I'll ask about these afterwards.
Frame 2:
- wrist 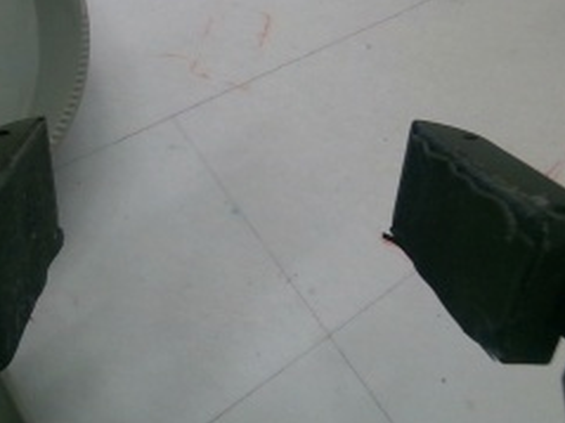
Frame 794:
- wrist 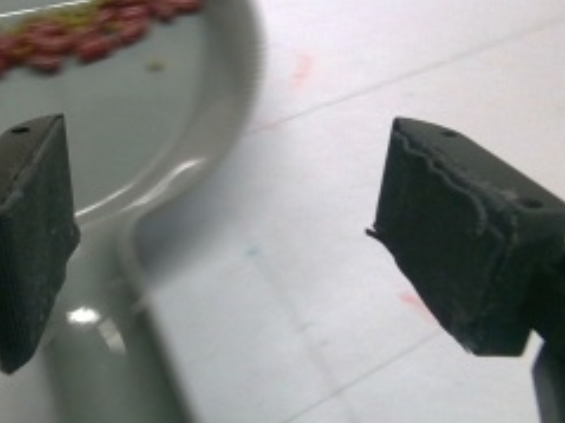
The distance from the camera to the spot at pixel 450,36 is 0.245 meters.
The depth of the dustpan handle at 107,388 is 0.140 meters.
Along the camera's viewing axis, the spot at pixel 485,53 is 0.246 meters out.
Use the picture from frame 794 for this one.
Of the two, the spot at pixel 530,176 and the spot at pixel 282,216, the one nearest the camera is the spot at pixel 282,216.
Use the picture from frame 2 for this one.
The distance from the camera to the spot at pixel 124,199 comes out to 0.163 meters.
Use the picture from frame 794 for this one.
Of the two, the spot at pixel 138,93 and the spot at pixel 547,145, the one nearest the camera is the spot at pixel 138,93.
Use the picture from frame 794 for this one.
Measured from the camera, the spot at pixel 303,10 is 0.232 meters away.
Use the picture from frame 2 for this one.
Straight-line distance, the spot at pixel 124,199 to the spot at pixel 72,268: 0.028 meters.
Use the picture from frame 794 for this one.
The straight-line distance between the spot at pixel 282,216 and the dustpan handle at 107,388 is 0.080 meters.
